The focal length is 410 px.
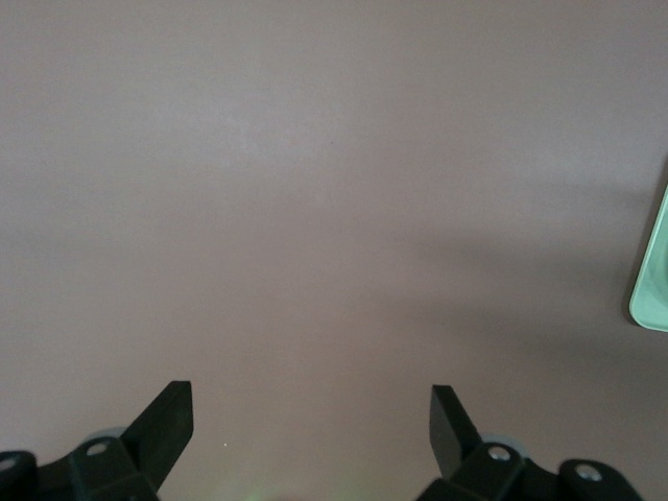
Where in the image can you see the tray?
[653, 282]

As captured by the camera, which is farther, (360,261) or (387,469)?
(387,469)

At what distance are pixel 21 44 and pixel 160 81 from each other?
20.4 cm

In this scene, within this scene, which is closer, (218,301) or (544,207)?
(544,207)

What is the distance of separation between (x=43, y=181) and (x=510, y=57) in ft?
2.278

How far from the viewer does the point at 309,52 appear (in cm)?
54.9

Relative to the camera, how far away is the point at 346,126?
563mm

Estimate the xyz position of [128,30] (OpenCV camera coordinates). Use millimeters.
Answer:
(-291, -313, 559)

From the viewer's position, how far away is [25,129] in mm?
592

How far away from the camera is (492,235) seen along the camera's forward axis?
1.889ft

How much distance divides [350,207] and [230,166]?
0.183 m

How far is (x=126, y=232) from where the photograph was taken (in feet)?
2.000

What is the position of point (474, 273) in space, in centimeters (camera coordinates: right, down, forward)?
(19.9, 2.8, 58.7)

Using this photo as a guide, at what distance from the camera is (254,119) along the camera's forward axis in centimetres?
56.9

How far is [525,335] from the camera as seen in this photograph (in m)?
0.598

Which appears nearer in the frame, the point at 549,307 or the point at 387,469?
the point at 549,307

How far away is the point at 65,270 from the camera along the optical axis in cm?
62.6

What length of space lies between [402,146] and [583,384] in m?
0.448
